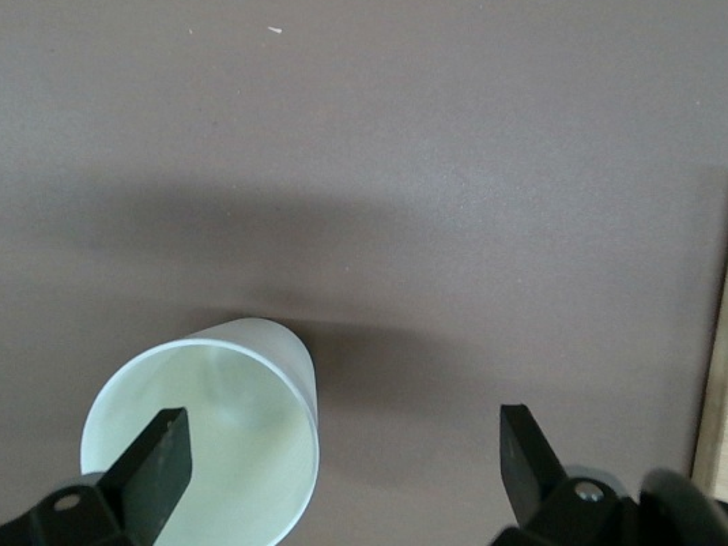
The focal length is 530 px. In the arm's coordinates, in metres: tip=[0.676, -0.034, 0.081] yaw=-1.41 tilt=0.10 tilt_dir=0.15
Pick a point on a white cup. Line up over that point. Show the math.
White cup: at (241, 375)
Where the gripper would land: (354, 346)
Offset right in the picture: about -0.053 m
Offset up in the picture: about -0.013 m
Picture right, in the arm's axes = (cos(yaw), sin(yaw)) = (cos(-1.41), sin(-1.41)) = (0.160, -0.987)
Picture up, in the arm's axes = (-sin(yaw), cos(yaw)) = (0.987, 0.160)
Move = offset right * picture right + offset up * picture up = -0.053 * (0.160, -0.987) + (-0.013) * (0.987, 0.160) = (-0.021, 0.050) m
New position = tip + move = (0.676, -0.034) + (-0.021, 0.050) = (0.655, 0.016) m
Distance to move = sqrt((-0.021)^2 + 0.050^2) = 0.054 m
Already lined up (within 0.02 m)? 0.054 >= 0.02, so no
